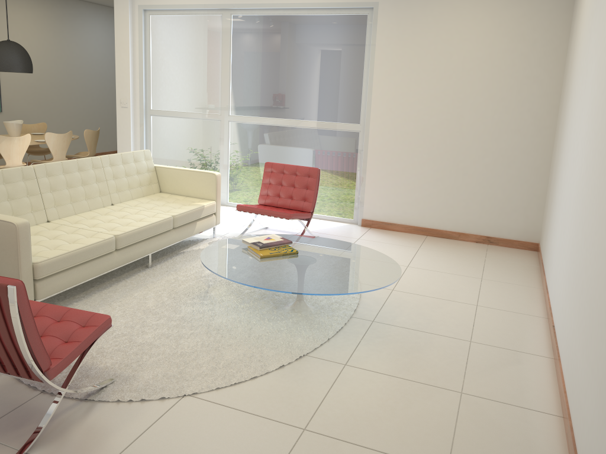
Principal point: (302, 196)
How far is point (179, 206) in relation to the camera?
5.36 metres

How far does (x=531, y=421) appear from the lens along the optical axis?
278cm

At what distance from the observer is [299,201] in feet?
19.3

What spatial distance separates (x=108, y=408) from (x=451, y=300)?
111 inches

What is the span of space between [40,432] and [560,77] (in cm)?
555

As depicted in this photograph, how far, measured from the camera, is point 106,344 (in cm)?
335

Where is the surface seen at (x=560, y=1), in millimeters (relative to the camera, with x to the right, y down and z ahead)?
(2666, -2020, 5432)

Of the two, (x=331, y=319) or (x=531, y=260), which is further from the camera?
(x=531, y=260)

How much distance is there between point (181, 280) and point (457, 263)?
2.75 m

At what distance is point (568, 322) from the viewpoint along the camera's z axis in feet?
10.3

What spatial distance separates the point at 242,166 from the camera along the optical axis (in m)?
7.21

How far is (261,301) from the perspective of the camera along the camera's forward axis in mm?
4138

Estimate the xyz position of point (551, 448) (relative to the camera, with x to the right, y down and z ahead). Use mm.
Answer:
(1219, 1240, 2572)

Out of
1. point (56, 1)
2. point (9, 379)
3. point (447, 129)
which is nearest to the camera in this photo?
point (9, 379)

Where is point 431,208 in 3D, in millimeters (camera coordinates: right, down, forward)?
(1544, 147, 6284)

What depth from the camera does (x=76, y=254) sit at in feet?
12.6

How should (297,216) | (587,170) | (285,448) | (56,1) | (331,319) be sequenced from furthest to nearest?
(56,1) > (297,216) > (331,319) > (587,170) > (285,448)

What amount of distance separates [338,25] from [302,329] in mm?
4073

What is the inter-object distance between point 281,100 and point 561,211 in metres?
3.78

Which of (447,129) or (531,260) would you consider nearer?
(531,260)

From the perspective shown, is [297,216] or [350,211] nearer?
[297,216]

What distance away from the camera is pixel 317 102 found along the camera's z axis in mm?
6654

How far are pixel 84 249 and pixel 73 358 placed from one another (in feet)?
4.79
